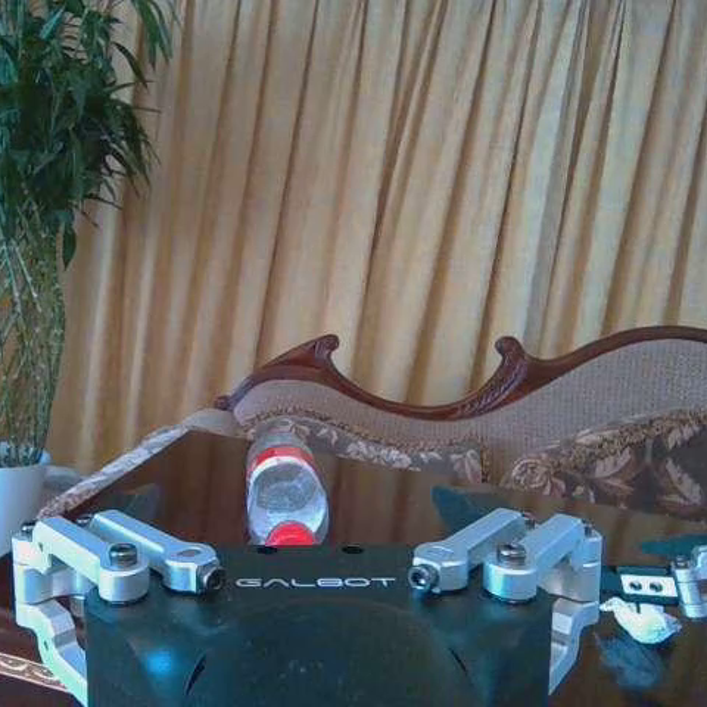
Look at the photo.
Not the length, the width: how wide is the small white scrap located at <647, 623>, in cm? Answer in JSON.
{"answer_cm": 2.3}

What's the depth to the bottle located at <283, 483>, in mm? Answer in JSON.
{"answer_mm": 447}

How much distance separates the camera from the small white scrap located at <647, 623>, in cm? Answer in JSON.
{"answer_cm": 38.3}

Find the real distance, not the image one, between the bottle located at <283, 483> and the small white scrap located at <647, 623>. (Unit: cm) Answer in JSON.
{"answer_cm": 26.1}

